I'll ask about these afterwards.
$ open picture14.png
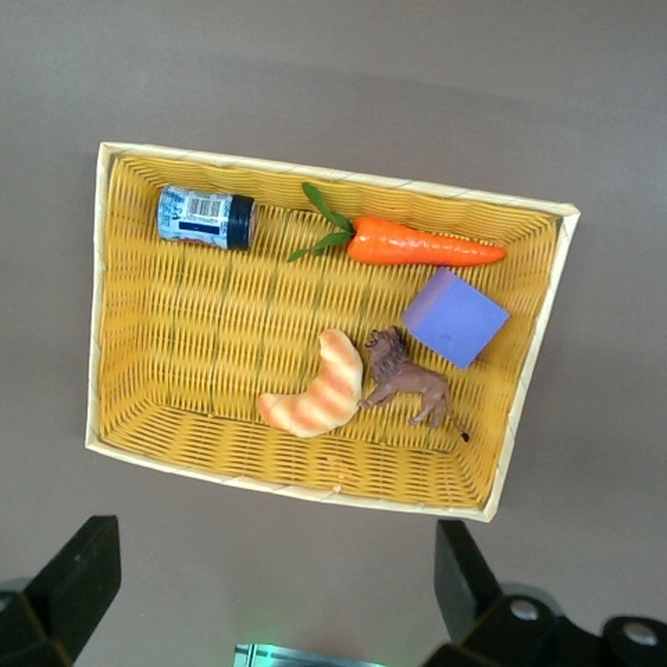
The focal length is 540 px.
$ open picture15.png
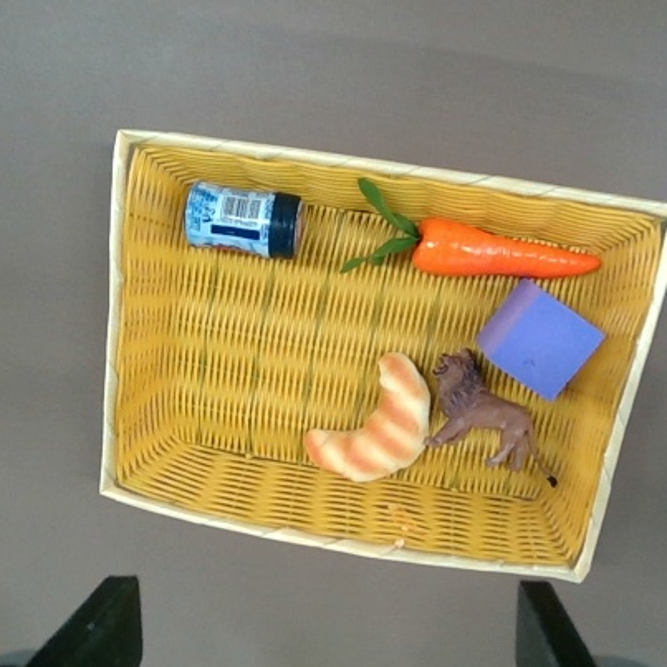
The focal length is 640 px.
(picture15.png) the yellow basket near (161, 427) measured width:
38cm
